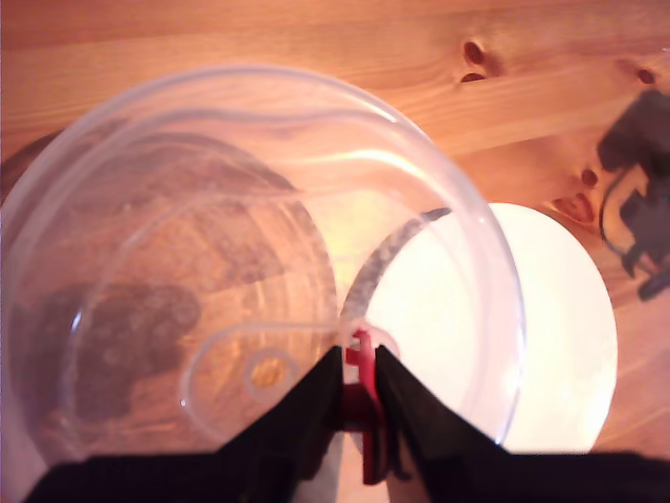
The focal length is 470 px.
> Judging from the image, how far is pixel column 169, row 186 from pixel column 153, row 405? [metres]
roughly 0.120 metres
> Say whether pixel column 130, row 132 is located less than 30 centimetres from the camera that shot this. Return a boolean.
True
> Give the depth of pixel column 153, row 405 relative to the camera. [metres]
Around 0.253 metres.
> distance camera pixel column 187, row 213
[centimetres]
Somewhere near 27.2 centimetres.
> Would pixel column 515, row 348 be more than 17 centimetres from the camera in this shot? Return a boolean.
True
